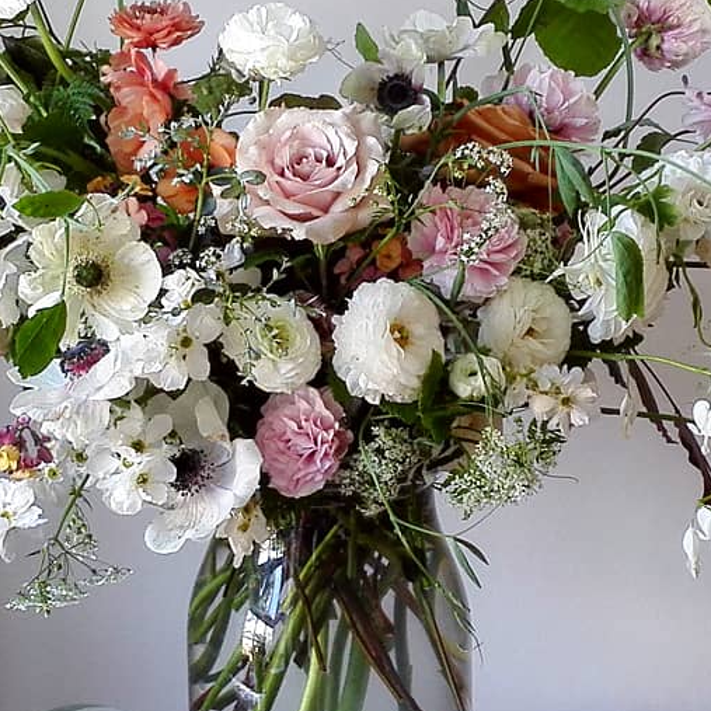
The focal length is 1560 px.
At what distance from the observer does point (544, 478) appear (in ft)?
4.69

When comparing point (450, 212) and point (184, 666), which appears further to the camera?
point (184, 666)

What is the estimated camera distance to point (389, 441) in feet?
3.00

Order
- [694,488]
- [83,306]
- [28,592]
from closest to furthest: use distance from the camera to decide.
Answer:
[83,306] → [28,592] → [694,488]

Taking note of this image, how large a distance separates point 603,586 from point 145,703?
446 millimetres

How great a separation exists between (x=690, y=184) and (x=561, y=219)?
0.09 meters

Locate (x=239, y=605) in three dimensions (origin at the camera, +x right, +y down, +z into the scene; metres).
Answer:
(-0.08, 0.16, 1.02)

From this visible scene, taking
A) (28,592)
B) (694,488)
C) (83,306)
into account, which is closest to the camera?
(83,306)

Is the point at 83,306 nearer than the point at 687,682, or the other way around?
the point at 83,306

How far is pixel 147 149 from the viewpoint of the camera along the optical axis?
871 millimetres

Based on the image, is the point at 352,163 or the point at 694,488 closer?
the point at 352,163

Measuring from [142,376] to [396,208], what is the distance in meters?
0.17

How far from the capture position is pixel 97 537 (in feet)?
4.79

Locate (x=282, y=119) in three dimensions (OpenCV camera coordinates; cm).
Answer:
(-4, -13, 84)

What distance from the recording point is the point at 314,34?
0.88 m

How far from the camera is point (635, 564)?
141 cm

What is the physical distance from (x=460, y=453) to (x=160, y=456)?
0.66 feet

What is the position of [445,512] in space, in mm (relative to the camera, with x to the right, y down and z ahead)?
(81, 142, 1419)

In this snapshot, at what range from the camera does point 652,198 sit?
0.87 meters

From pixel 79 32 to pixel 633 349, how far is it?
60cm

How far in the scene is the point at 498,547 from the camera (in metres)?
1.42

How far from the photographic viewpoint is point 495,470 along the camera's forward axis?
89cm

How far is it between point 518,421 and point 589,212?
0.13 m
